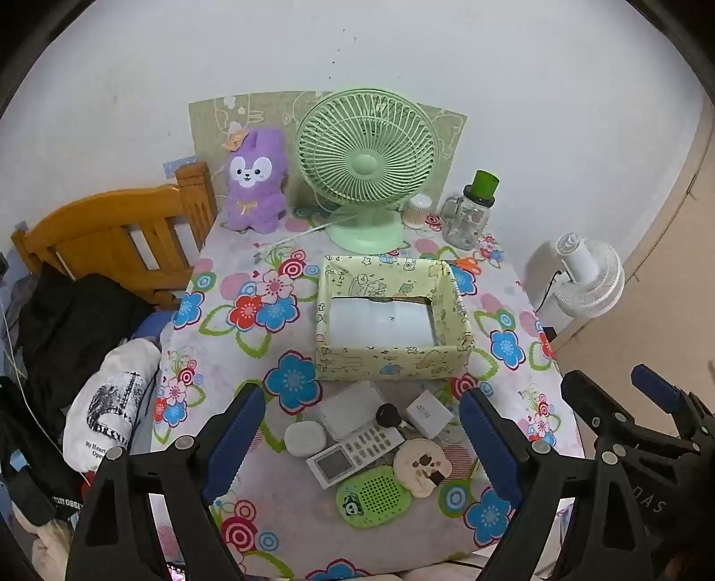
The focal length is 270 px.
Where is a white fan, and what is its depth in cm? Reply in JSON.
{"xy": [592, 263], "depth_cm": 62.0}
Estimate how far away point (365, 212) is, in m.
0.546
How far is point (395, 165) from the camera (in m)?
0.351
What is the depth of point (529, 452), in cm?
6.1
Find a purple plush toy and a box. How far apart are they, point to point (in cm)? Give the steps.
Purple plush toy: pixel (257, 166), depth ≈ 45.9 cm
Box: pixel (373, 277), depth ≈ 42.3 cm
Gap across the image ≈ 32.4 cm
Depth gap = 45.9 - 42.3 = 3.6 cm
Total distance = √(gap across the image² + depth gap²) = √(32.4² + 3.6²) = 32.6 cm
